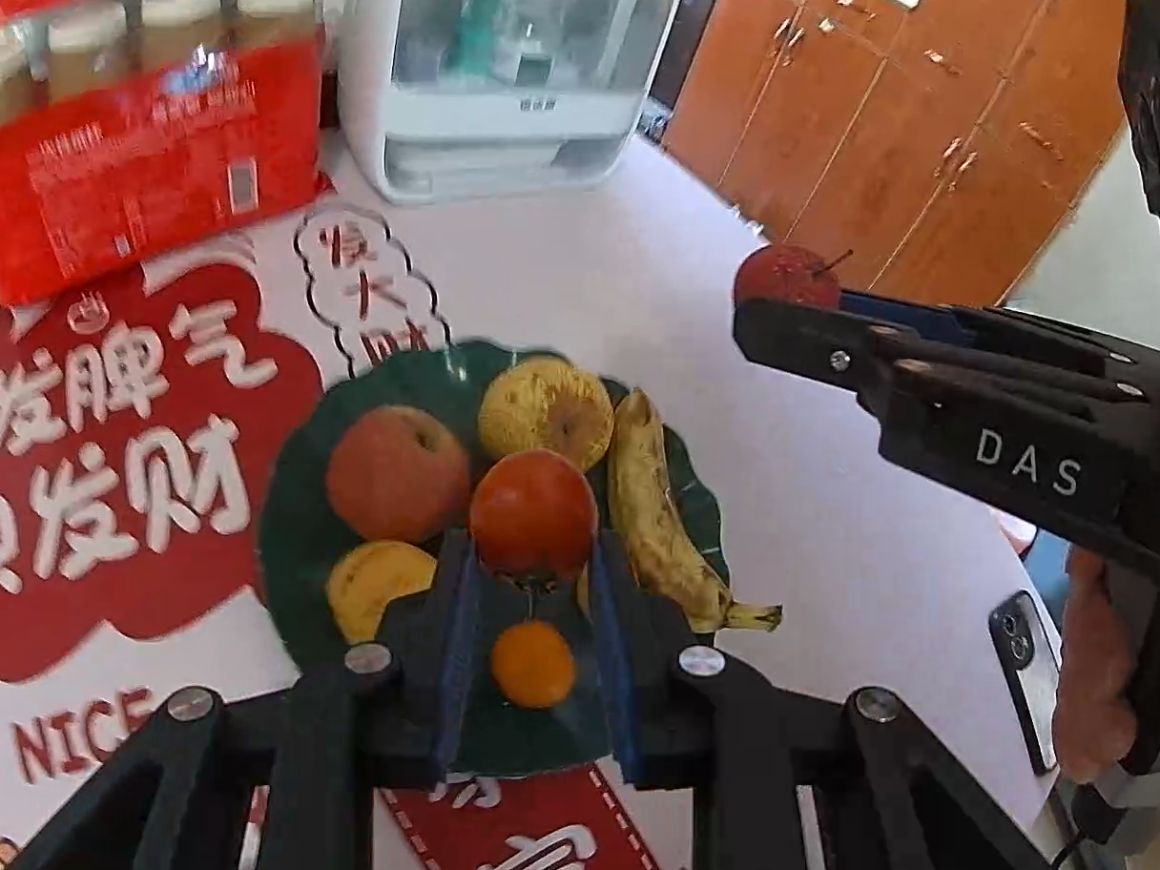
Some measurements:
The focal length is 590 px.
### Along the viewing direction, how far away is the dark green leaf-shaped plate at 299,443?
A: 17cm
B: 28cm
B

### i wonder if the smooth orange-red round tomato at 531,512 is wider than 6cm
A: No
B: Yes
A

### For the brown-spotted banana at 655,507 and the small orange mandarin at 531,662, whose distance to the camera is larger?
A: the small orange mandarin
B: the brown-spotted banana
B

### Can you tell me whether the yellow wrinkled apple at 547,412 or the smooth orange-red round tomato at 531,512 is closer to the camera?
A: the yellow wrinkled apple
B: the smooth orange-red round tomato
B

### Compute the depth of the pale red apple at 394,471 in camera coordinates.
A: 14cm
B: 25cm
B

